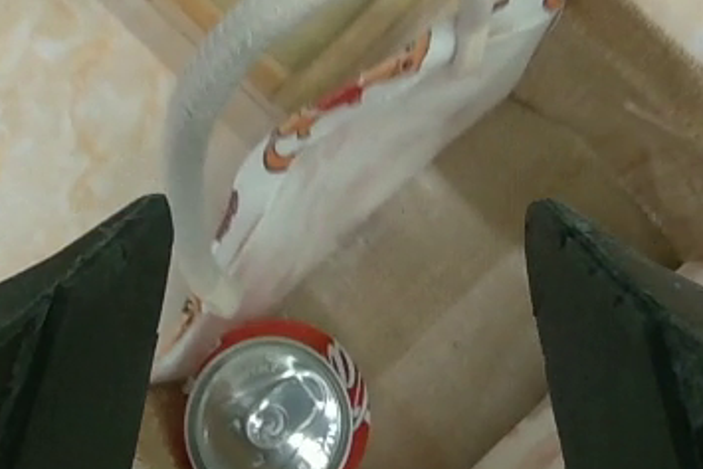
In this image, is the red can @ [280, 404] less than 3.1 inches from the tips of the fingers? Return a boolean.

False

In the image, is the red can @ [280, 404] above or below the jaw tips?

Below

